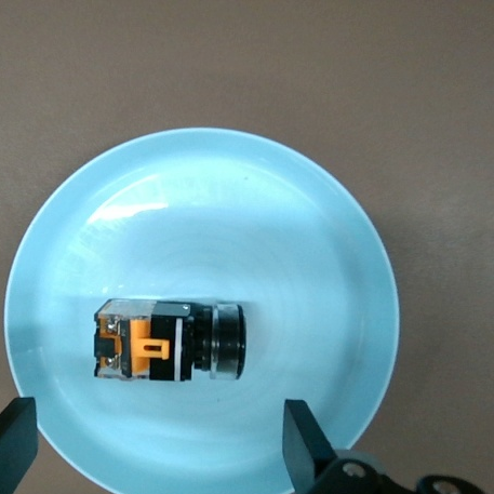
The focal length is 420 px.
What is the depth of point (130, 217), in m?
0.20
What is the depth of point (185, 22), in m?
0.20
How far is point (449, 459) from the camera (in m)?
0.22
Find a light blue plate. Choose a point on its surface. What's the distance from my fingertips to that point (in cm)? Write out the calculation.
Where the fingertips would meet: pixel (159, 422), depth ≈ 16.4 cm
Light blue plate: pixel (198, 213), depth ≈ 20.4 cm
Ahead = object depth - fingertip depth = 20.4 - 16.4 = 4.0 cm
Right of the fingertips ≈ 1.6 cm
Down from the fingertips ≈ -8.7 cm
Total distance = √(ahead² + right² + down²) = √(4.0² + 1.6² + (-8.7)²) = 9.7 cm
